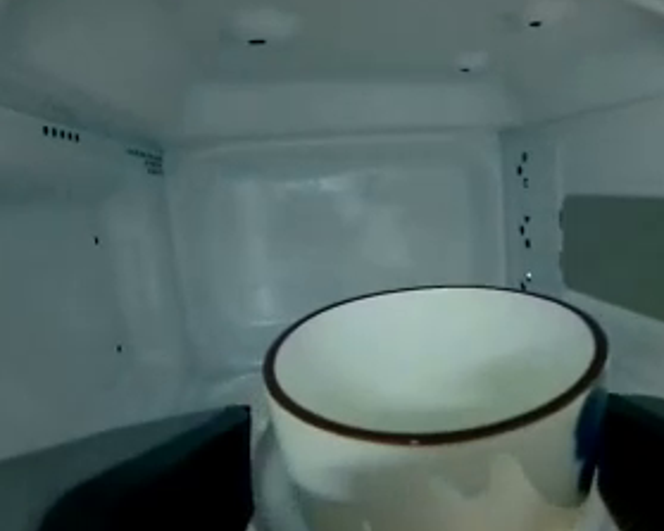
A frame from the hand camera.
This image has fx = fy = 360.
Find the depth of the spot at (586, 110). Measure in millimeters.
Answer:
180 millimeters.
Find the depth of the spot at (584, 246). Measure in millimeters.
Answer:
207 millimeters.
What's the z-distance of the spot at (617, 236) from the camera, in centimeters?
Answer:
17.6 centimeters.
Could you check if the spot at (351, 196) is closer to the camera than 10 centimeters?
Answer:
No.
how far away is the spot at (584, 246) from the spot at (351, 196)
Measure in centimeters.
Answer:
18.6 centimeters.
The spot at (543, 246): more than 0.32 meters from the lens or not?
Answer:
No.
